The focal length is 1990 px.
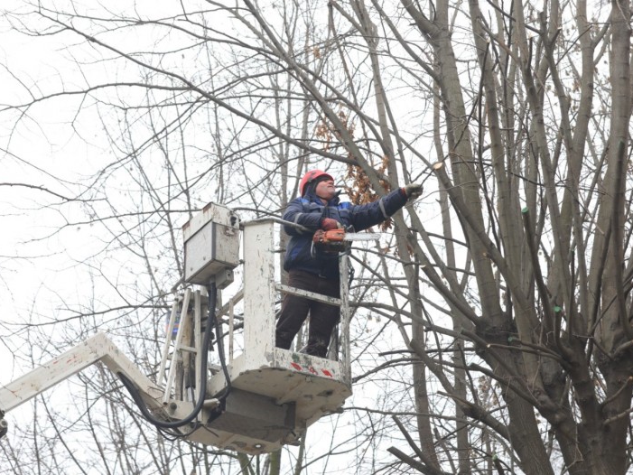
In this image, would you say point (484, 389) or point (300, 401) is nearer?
point (300, 401)

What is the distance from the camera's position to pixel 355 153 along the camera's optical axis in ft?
51.7

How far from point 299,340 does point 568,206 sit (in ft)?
27.5

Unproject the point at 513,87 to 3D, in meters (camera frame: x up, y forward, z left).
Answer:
(1.32, 17.45, -1.73)

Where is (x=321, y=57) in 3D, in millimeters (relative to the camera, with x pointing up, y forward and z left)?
(1663, 18360, -50)

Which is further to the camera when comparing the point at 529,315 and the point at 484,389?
the point at 484,389

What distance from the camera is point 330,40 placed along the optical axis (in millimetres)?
17359

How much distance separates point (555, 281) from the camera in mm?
15786

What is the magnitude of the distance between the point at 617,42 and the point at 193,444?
7.56 meters

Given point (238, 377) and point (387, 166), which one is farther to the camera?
point (387, 166)

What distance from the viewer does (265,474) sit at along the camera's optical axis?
23.4 metres

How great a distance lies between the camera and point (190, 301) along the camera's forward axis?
46.0ft

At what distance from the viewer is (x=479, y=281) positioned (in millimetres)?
15870

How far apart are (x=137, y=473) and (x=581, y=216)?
31.3 ft

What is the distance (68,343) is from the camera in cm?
2633

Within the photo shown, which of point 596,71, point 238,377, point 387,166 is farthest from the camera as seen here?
point 596,71

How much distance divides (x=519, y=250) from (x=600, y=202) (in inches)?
33.4

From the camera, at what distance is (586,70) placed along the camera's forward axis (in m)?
16.5

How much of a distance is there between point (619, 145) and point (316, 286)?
274 centimetres

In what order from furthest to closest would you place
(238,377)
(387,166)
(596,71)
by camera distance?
1. (596,71)
2. (387,166)
3. (238,377)

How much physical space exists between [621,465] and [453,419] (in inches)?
83.9

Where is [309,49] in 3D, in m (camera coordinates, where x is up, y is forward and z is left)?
(1.72, 18.22, 0.07)

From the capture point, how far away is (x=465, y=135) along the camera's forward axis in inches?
663
